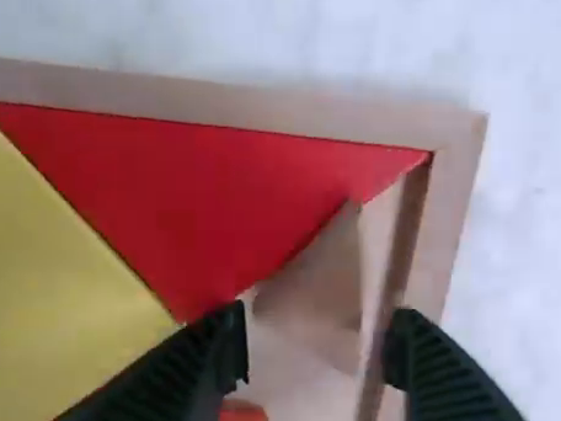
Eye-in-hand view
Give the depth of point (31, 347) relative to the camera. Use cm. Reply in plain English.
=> The range from the camera to point (31, 347) is 13.5 cm.
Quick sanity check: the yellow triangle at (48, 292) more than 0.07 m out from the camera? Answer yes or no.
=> Yes.
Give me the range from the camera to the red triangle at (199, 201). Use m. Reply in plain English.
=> From the viewpoint of this photo, the red triangle at (199, 201) is 0.120 m away.
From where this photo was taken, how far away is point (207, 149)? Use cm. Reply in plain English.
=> Point (207, 149) lies at roughly 11.7 cm from the camera.
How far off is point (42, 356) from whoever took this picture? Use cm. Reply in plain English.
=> The estimated depth of point (42, 356) from the camera is 13.5 cm.
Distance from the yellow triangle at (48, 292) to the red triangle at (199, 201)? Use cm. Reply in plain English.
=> Between the red triangle at (199, 201) and the yellow triangle at (48, 292), the distance is 4.3 cm.
